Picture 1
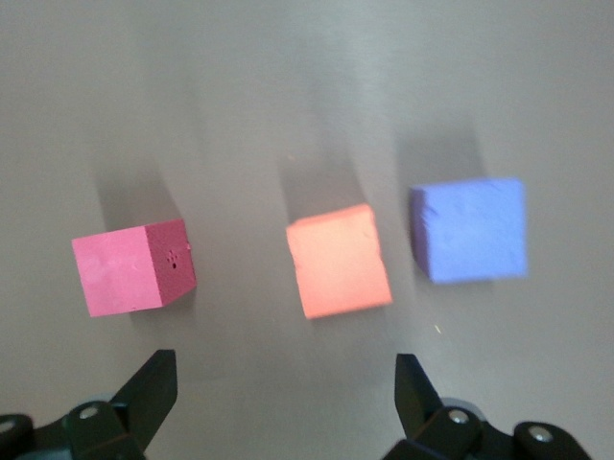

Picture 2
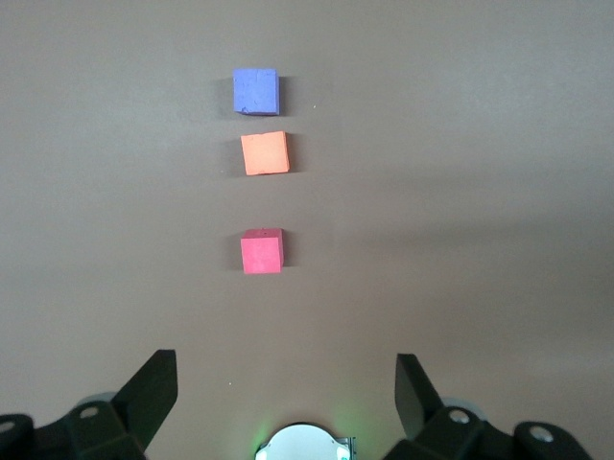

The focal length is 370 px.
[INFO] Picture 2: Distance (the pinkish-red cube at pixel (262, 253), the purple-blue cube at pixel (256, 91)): 242 mm.
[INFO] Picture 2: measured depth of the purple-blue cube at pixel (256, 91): 531 mm.
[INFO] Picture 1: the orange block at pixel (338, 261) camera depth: 248 mm.
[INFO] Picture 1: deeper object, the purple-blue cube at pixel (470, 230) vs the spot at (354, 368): The spot at (354, 368).
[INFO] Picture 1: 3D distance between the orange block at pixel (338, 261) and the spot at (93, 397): 282 mm.
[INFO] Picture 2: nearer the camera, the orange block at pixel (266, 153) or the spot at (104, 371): The orange block at pixel (266, 153).
